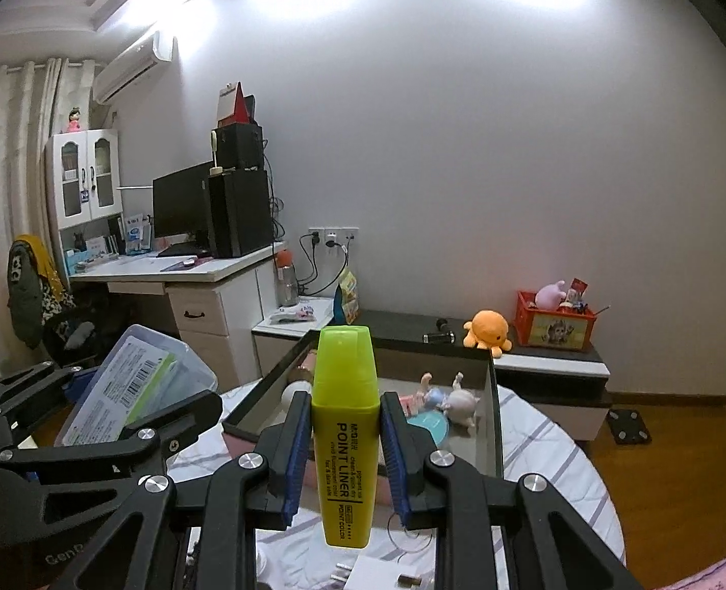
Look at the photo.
* **the open tray at (x=495, y=417) ↔ the white plug adapter at (x=375, y=583) distance:** 20.6 centimetres
* **the small dolls at (x=457, y=402) ↔ the yellow highlighter at (x=346, y=433) distance:** 27.6 centimetres
* **the counter at (x=559, y=463) ↔ the point at (x=379, y=110) distance:** 135.0 centimetres
* **the point at (x=288, y=286) ↔ the point at (x=180, y=257) distance:** 58.3 centimetres
* **the point at (x=280, y=416) ↔ the point at (x=579, y=248) distance:** 135.0 centimetres
* **the point at (x=236, y=275) ↔ the point at (x=336, y=568) distance:** 111.8 centimetres
* **depth at the point at (x=336, y=568):** 18.2 centimetres
* **depth at the yellow highlighter at (x=346, y=433):** 9.6 centimetres
